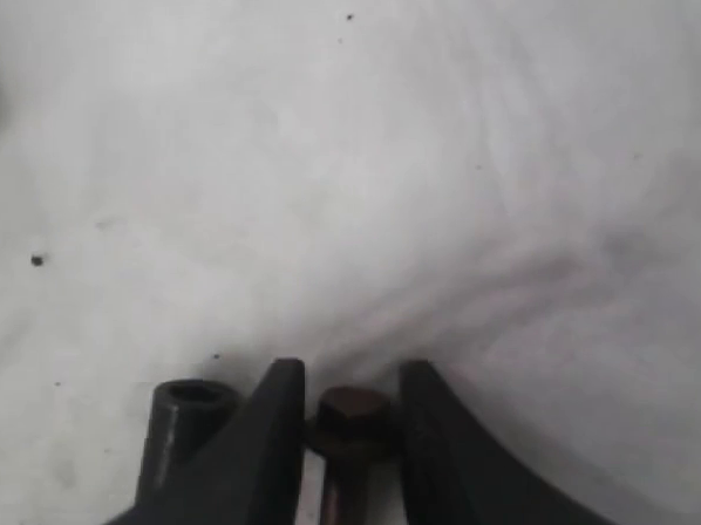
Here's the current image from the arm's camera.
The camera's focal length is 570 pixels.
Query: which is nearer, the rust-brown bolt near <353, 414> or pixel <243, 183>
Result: the rust-brown bolt near <353, 414>
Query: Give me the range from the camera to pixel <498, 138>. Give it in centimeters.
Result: 11.8 cm
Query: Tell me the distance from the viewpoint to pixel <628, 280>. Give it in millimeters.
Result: 113 mm
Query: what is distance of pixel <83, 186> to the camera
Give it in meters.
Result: 0.146 m
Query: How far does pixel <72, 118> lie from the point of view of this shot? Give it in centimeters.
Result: 14.6 cm
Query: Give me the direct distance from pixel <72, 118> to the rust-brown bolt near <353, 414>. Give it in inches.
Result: 4.0 in
